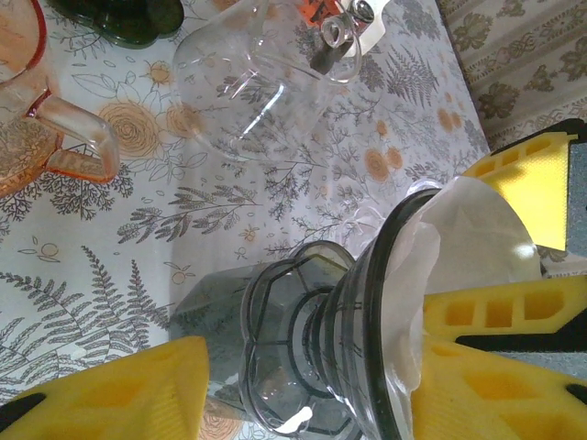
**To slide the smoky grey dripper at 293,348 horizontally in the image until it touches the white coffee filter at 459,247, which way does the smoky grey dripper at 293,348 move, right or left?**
right

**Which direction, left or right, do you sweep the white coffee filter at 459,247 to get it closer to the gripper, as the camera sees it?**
left

